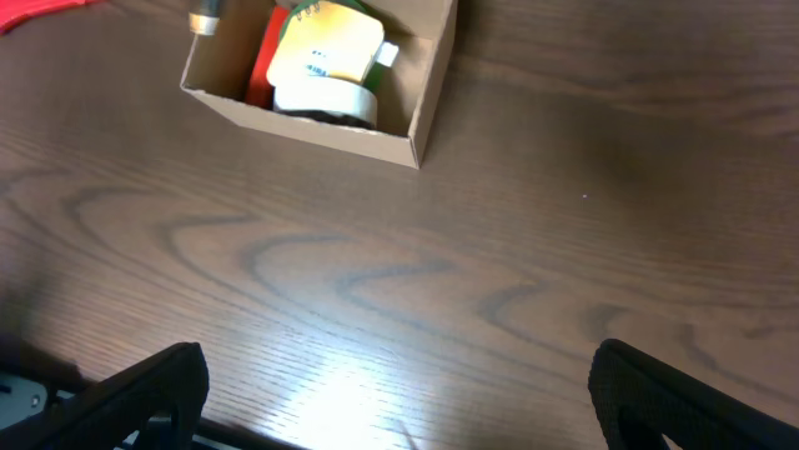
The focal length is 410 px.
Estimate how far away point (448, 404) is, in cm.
36.6
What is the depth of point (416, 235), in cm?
38.5
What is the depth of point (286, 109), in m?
0.32
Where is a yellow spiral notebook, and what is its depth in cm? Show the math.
Position in the image: (333, 36)
Endpoints: (283, 35), (368, 69)
Apparent size = √((368 − 283)² + (69 − 35)²) = 92 px
Physical size ≈ 7.2 cm
Distance from the camera = focal length × physical size ÷ apparent size = 410 × 7.2 ÷ 92 = 32.1 cm
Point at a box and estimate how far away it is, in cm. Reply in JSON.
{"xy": [417, 20], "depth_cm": 37.9}
